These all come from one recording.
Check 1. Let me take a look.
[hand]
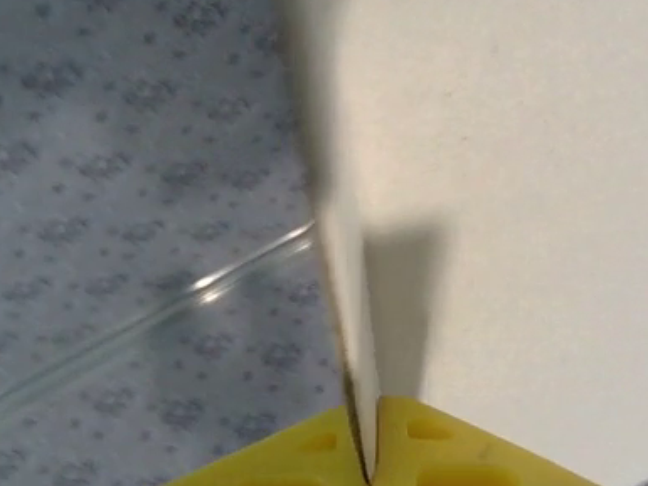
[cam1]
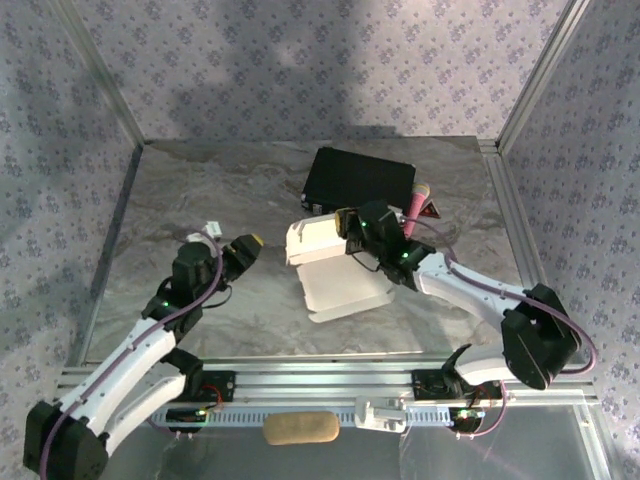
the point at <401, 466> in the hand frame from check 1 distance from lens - 0.075 m
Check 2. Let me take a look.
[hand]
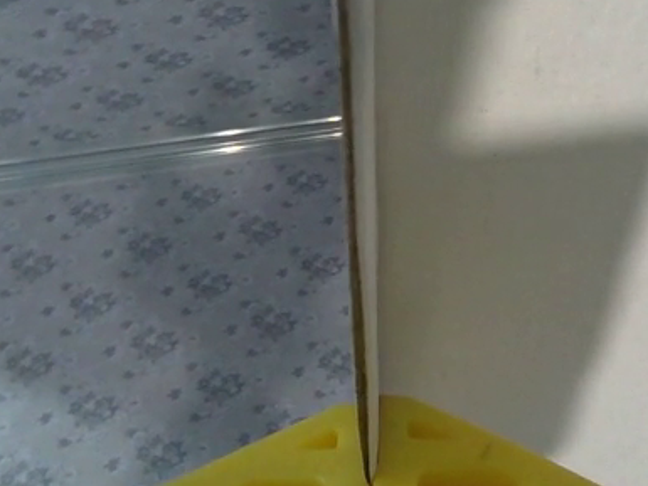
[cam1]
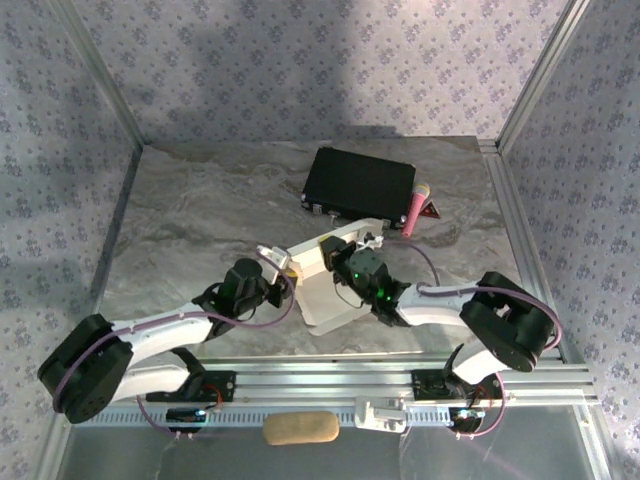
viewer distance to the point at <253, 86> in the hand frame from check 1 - 0.646 m
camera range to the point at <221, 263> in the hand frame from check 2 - 0.777 m
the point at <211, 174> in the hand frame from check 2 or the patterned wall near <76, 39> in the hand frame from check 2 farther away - the point at <211, 174> in the hand frame from check 2
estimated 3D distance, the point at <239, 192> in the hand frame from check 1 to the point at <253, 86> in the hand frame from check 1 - 0.152 m
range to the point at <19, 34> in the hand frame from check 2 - 0.639 m
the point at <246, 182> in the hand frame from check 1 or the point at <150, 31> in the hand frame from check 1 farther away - the point at <246, 182> in the hand frame from check 1
